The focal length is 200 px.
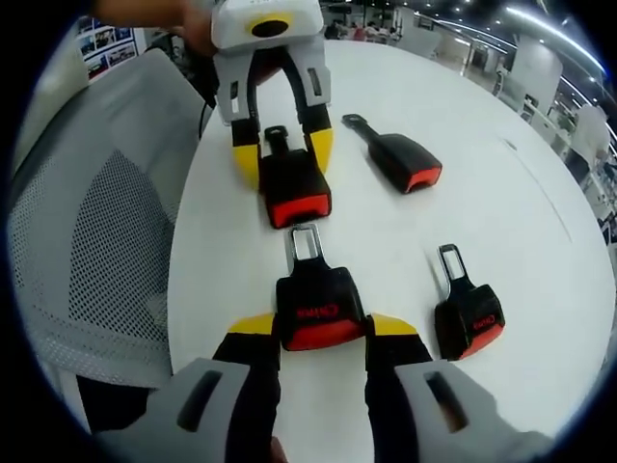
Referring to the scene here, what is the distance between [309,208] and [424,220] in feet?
0.35

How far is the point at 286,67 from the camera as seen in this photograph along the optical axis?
0.439ft

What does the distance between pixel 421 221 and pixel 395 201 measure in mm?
31

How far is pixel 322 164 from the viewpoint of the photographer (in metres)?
0.18

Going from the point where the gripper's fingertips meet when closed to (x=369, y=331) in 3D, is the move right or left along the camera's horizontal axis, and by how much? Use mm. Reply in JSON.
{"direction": "right", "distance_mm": 24}

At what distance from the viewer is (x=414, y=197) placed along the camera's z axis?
0.602 ft

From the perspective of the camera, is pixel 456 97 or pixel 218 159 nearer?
pixel 218 159

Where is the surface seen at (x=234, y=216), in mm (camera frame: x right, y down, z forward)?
(-71, -14, 173)

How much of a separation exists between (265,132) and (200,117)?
186 millimetres

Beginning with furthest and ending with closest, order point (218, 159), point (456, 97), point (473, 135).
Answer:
point (456, 97), point (473, 135), point (218, 159)

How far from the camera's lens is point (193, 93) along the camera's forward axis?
26.4 centimetres

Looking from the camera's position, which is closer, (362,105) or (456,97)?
(362,105)

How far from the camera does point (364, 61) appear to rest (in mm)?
505

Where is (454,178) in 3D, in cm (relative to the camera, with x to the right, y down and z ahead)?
(17.1, -6.5, 20.2)

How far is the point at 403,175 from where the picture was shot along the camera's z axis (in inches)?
6.62

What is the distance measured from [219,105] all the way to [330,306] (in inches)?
6.67

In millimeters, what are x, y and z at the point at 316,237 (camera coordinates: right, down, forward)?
(2, 4, 156)

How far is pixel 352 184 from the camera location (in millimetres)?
191

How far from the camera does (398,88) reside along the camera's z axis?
13.75 inches

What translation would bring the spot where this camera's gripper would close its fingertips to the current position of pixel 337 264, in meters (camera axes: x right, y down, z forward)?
(0.013, -0.038, 0.023)

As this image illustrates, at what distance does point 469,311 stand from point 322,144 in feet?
0.57

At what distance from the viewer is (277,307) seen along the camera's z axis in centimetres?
13.1

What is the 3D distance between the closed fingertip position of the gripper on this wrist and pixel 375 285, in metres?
0.05

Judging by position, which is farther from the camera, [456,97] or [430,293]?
[456,97]

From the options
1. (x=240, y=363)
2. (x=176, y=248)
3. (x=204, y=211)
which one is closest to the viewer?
(x=240, y=363)

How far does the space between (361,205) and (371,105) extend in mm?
230

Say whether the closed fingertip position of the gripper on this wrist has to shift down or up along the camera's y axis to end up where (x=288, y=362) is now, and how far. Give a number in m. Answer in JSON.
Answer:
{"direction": "down", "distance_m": 0.022}
